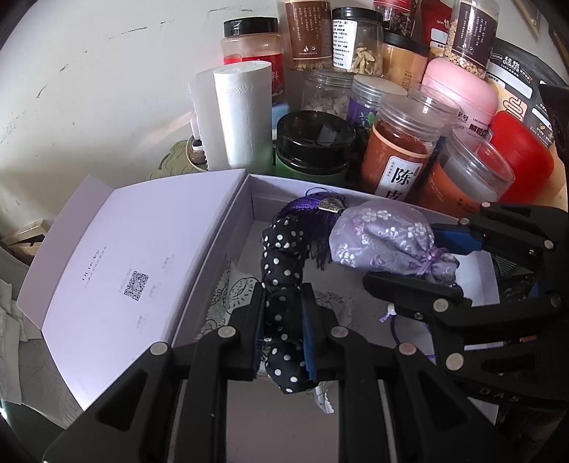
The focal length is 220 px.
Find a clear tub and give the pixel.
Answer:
[468, 179]

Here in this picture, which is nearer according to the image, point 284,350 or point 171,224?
point 284,350

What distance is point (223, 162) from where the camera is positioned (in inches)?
7.80

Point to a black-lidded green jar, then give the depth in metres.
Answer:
(315, 146), 0.174 metres

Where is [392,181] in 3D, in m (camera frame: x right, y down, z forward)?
(0.097, -0.045, 0.182)

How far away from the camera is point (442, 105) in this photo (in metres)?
0.159

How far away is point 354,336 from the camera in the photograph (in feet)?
0.244

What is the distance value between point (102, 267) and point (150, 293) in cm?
8.4

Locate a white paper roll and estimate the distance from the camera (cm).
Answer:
[246,113], 16.4 cm

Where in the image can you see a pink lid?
[461, 88]

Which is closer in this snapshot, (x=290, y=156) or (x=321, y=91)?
(x=290, y=156)

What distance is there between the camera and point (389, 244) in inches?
4.47

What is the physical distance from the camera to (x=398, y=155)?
0.528ft

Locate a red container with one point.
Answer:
(523, 157)

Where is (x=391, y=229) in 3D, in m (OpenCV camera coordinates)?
(0.058, -0.001, 0.113)

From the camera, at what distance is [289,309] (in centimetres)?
10.7

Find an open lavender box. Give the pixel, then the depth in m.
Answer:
(252, 192), 0.185 m

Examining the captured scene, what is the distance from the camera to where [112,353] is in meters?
0.096

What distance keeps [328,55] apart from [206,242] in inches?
9.33

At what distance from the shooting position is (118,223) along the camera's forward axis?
0.182 metres

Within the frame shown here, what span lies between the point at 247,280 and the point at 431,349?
16.5 cm

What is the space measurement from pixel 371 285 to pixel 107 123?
39.8 cm

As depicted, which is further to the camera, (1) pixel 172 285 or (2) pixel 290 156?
(2) pixel 290 156
